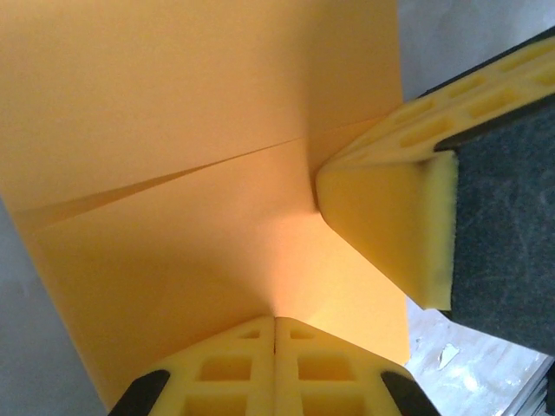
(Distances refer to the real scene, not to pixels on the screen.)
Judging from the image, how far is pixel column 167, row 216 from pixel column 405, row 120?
The distance separating pixel column 167, row 216 and pixel column 405, row 120 is roughly 6 cm.
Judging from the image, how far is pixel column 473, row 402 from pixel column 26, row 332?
The distance separating pixel column 473, row 402 and pixel column 26, row 332 is roughly 22 cm.
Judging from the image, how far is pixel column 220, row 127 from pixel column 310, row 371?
The distance separating pixel column 220, row 127 and pixel column 310, row 371 is roughly 6 cm.
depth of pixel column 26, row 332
Measured from the camera, pixel column 26, row 332 is 6 cm away.
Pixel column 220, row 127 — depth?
The picture puts pixel column 220, row 127 at a depth of 7 cm.
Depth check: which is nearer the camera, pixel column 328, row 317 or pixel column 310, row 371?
Of pixel column 310, row 371 and pixel column 328, row 317, the one nearer the lens is pixel column 310, row 371.
